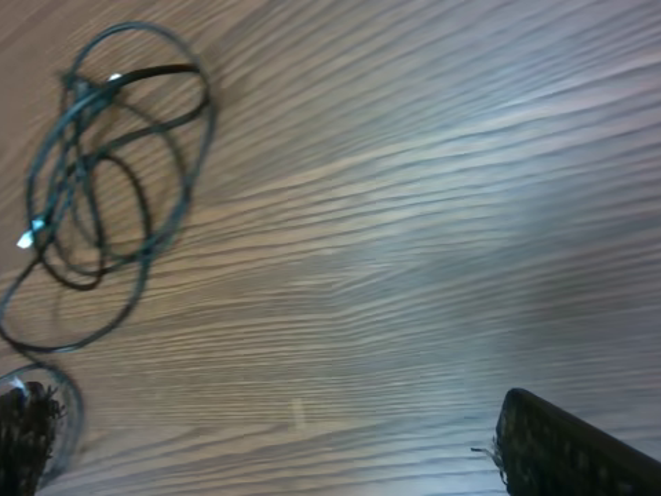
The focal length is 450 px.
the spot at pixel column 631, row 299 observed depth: 232 mm
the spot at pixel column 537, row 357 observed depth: 249 mm
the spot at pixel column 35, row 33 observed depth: 368 mm
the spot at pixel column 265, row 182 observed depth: 298 mm
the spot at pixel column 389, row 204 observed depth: 270 mm
